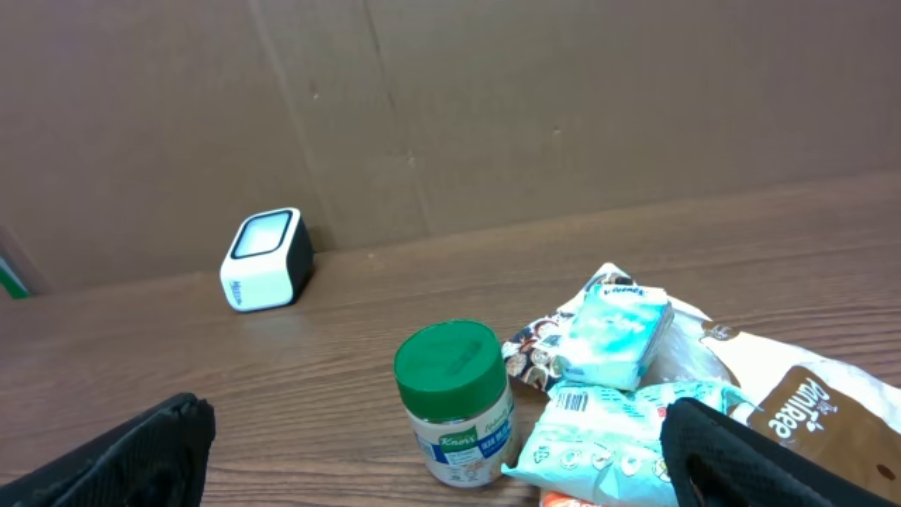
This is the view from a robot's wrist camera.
> is it lined up with the bottle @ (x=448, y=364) within 2 in or not
no
> How far does the TCP still need to travel forward to reach the level of the bottle, in inches? Round it.
5
